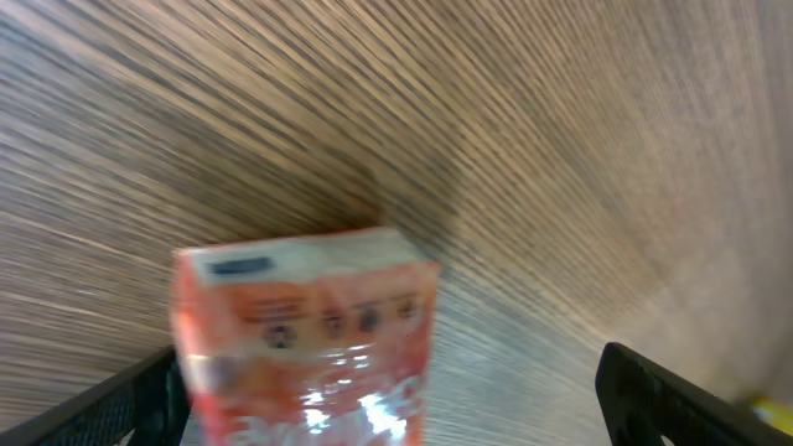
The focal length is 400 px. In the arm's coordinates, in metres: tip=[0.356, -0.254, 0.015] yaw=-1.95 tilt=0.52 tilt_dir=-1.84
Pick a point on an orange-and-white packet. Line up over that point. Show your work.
Orange-and-white packet: pixel (310, 341)
Where the gripper would land: (347, 308)
Offset right in the image ≈ -0.020 m
Offset up in the image ≈ 0.017 m (measured parallel to the ground, though from here the point appears below the landing spot)
Image right, in the arm's axes = (cos(yaw), sin(yaw)) = (cos(-1.95), sin(-1.95)) = (-0.370, -0.929)
Image up, in the arm's axes = (-sin(yaw), cos(yaw)) = (0.929, -0.370)
Move = offset right · image right + offset up · image up = -0.020 · (-0.370, -0.929) + 0.017 · (0.929, -0.370) = (0.023, 0.012) m
New position = tip + move = (0.356, -0.254) + (0.023, 0.012) = (0.379, -0.242) m
Length of the move = √(0.023² + 0.012²) = 0.026 m
Lined up before the move (within 0.02 m)? 0.026 ≥ 0.02, so no
